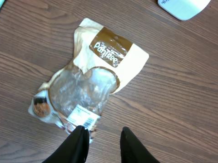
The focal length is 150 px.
Query: Distance from the end of the fingers to the pouch at x=92, y=77, please. Roughly is fine.
Result: 20 cm
